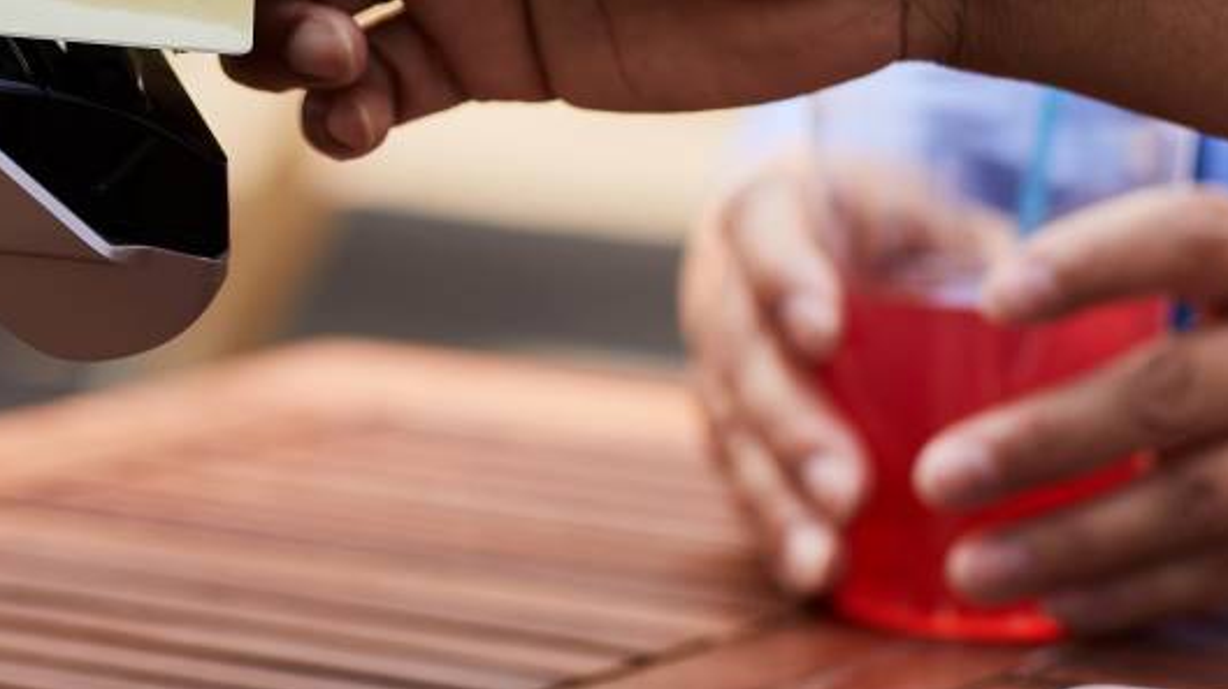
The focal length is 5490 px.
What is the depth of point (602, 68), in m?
1.060
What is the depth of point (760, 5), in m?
1.043
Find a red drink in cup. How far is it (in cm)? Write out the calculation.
Position in the image: (927, 321)
Endpoints: (918, 627), (990, 82)
Size in pixels = √((990 − 918)² + (627 − 82)²) = 550 px
Physical size ≈ 11.0 cm
Depth = focal length × physical size ÷ size in pixels = 5490 × 11.0 ÷ 550 = 109.8 cm
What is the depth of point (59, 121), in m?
0.960
